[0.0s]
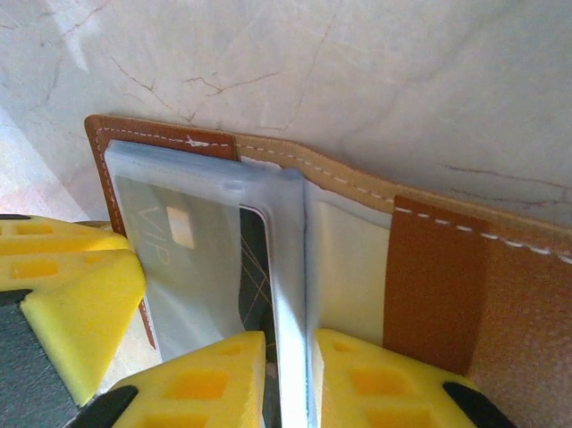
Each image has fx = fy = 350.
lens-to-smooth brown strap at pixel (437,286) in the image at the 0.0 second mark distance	0.064 meters
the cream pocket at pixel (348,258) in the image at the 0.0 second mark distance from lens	0.073 meters
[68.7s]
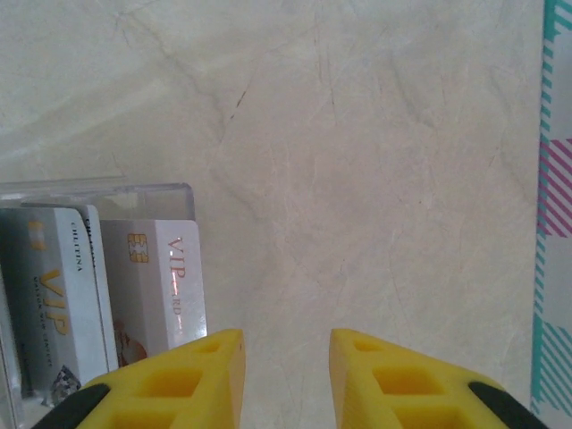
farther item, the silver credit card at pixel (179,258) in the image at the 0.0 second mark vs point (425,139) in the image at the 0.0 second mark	the silver credit card at pixel (179,258) in the image at the 0.0 second mark
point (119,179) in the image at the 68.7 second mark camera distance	0.175 meters
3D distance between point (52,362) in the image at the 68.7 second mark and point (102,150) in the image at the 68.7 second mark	0.096 meters
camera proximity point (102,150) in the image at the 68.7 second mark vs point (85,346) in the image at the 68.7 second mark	point (85,346) in the image at the 68.7 second mark
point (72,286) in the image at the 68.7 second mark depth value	0.128 meters
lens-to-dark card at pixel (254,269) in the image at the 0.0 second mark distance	0.082 meters
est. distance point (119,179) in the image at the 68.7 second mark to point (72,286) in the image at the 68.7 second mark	0.064 meters
